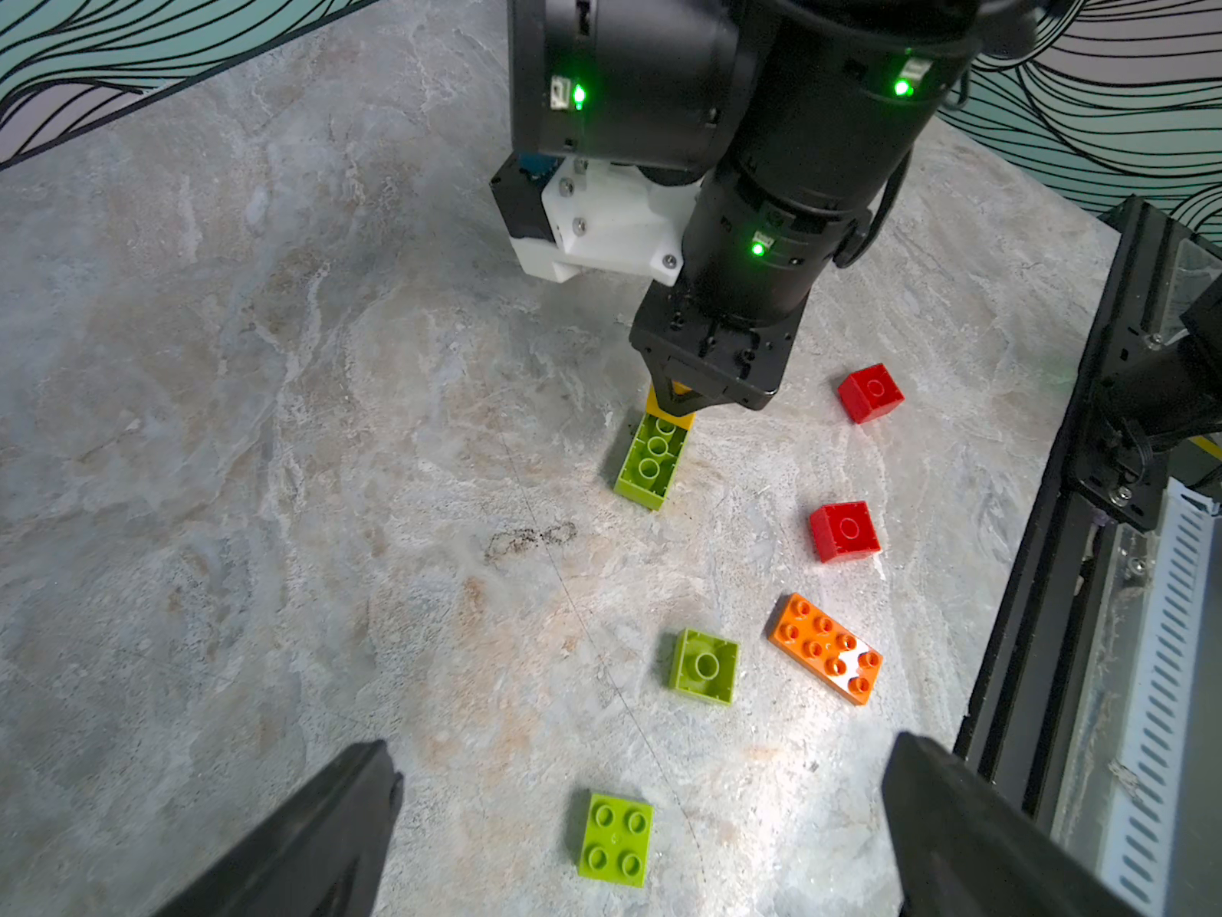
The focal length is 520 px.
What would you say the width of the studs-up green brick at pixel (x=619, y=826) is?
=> 3.2 cm
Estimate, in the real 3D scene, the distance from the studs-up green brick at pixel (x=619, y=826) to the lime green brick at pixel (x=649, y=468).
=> 18.4 cm
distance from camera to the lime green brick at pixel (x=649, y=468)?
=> 33.2 cm
